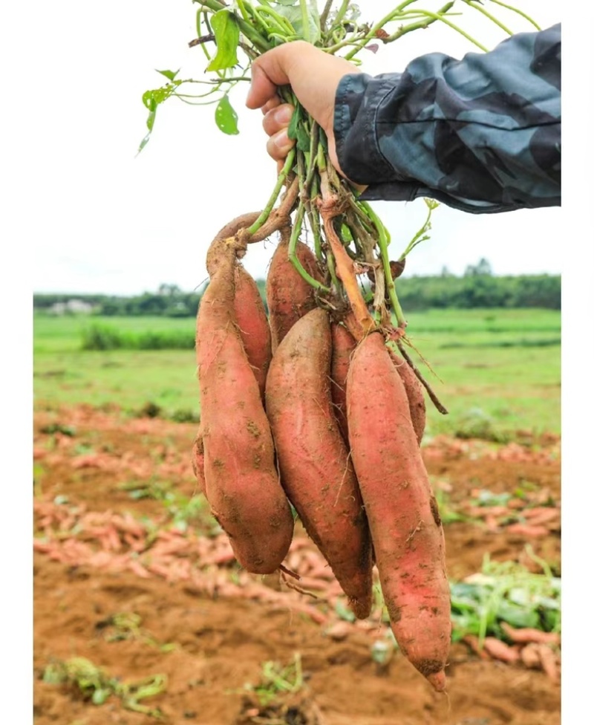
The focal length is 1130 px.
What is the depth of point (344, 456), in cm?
95.6
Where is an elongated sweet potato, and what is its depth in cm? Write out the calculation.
Pixel: (400, 508)
Endpoints: (364, 339), (436, 689)
Size in pixels = √((436 - 364)² + (689 - 339)²) = 357 px
True size ≈ 29.1 cm
Depth = focal length × true size / size in pixels = 1130 × 29.1 / 357 = 92.1 cm
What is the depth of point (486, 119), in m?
0.838
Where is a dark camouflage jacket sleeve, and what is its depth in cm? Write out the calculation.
Pixel: (459, 127)
Endpoints: (336, 145), (559, 114)
Size in pixels = √((559 - 336)² + (145 - 114)²) = 225 px
True size ≈ 17.1 cm
Depth = focal length × true size / size in pixels = 1130 × 17.1 / 225 = 85.9 cm
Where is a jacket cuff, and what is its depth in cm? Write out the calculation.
Pixel: (361, 128)
Endpoints: (359, 73), (362, 183)
Size in pixels = √((362 - 359)² + (183 - 73)²) = 110 px
True size ≈ 8.6 cm
Depth = focal length × true size / size in pixels = 1130 × 8.6 / 110 = 88.3 cm
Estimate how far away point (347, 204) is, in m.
0.933
